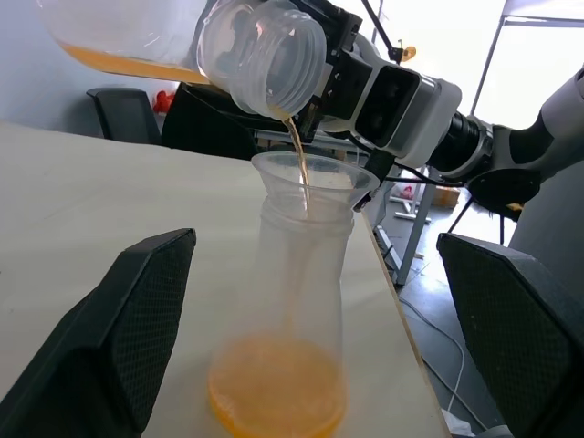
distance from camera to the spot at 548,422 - 0.063 m.
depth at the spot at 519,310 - 0.067 m.
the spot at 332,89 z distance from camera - 0.203 m.
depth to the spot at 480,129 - 0.282 m.
